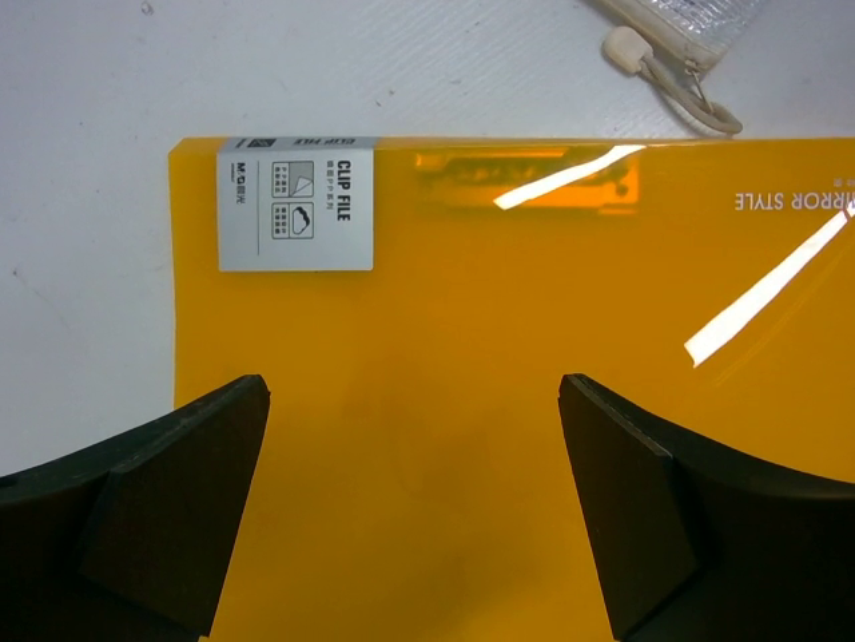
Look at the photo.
(1) From the tips of the fingers, how far forward along the approach axis is the glossy orange clip file at (x=454, y=309)? Give it in millimeters. Tell me briefly.
Solution: 70 millimetres forward.
(2) Does the ray from the fingers go within 22 millimetres of the glossy orange clip file at (x=454, y=309)?
Solution: No
